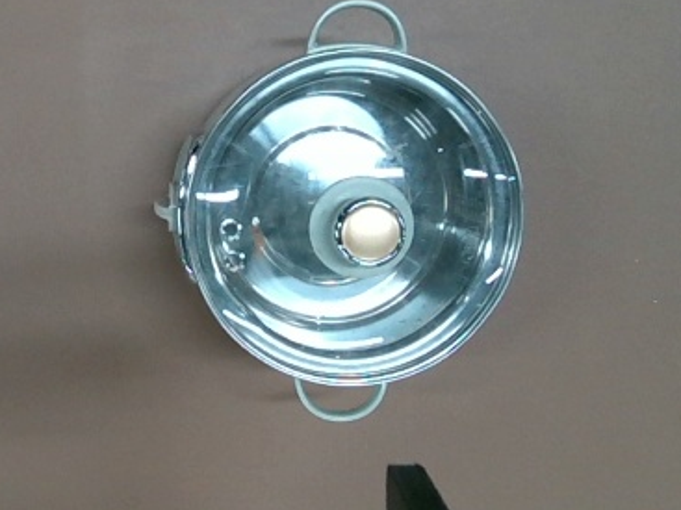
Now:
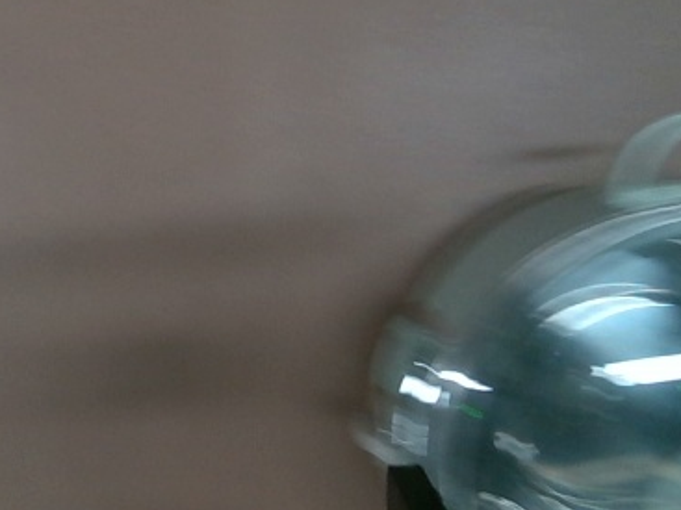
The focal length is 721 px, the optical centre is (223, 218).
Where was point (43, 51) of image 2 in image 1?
out of view
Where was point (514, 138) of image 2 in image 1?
[266, 31]
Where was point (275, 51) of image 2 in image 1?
out of view
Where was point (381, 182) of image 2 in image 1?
[177, 56]
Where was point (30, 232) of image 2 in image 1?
out of view
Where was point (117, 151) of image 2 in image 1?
out of view
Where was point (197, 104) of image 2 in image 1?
out of view
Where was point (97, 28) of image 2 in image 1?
out of view
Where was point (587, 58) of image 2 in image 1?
out of view
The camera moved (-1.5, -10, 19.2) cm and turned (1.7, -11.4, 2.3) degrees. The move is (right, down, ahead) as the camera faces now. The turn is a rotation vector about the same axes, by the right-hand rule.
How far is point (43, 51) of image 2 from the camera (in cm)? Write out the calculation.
Same point in image 1: out of view, so can't triangulate
Estimated depth ~ 45.2 cm
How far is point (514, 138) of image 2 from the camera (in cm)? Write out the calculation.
Same point in image 1: (266, 31)
Lens distortion: small
Without the rotation = (266, 31) rotated by (-1.7, 11.4, -2.3) degrees = (405, 44)
Parallax in x = 405 - 514 = -109 px
Pixels from centre = 405 - 223 = 182 px
Depth = (focal length * move right - pixels from centre * move ahead) / parallax = (721 * (-1.5) - 182 * 19.2) / (-109) = (-1081.5 - 3494.4) / (-109) = -4575.9 / (-109) = 42.0 cm
